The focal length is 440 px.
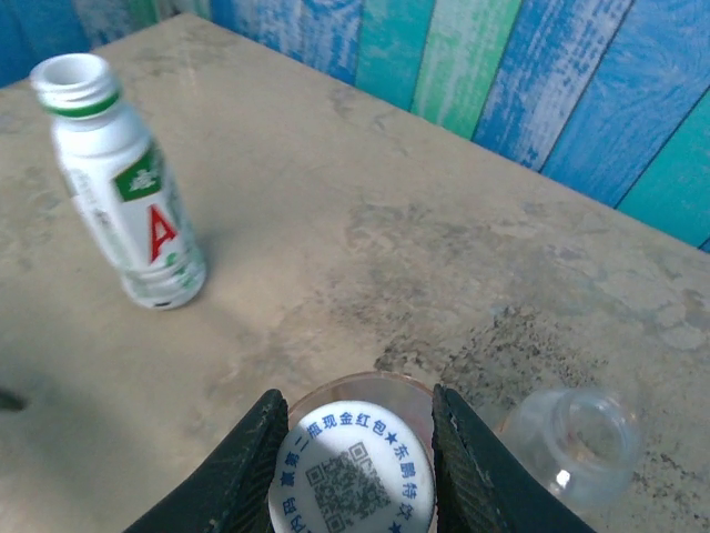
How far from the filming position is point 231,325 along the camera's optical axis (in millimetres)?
367

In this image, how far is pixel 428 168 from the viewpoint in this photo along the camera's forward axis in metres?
0.508

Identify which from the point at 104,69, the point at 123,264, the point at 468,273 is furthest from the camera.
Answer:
the point at 468,273

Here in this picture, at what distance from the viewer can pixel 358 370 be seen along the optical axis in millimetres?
353

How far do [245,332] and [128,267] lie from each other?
0.342ft

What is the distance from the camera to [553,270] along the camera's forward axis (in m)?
0.431

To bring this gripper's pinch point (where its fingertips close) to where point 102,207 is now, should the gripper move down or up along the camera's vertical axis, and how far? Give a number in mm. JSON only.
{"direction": "up", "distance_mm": 68}

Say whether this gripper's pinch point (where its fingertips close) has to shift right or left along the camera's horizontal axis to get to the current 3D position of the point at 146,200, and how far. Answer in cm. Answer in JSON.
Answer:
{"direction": "left", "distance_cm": 13.7}

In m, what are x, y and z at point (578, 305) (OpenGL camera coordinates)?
(0.210, -0.039, -0.407)

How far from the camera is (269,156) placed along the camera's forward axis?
0.501 meters

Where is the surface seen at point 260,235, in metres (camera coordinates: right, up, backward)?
(-0.093, 0.028, -0.428)

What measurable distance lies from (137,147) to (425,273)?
0.264 m

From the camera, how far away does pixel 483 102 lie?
1.723ft

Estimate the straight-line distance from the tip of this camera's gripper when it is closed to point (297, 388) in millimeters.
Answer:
256

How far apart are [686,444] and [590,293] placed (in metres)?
0.142

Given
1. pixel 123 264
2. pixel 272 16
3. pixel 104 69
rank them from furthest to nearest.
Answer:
pixel 272 16 > pixel 123 264 > pixel 104 69

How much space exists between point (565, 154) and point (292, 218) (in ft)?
1.066

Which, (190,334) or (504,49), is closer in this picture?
(190,334)

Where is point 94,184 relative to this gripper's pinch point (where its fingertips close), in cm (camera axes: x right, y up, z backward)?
(-15.8, 8.0, -16.3)

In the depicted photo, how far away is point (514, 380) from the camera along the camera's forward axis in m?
0.357

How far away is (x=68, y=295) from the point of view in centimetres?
37.2

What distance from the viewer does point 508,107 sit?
51.1cm

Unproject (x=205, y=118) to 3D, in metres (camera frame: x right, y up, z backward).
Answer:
(-0.184, 0.180, -0.534)

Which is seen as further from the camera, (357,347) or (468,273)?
(468,273)

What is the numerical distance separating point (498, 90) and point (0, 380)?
0.554 metres

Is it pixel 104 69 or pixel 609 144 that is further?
pixel 609 144

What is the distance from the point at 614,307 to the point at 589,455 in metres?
0.267
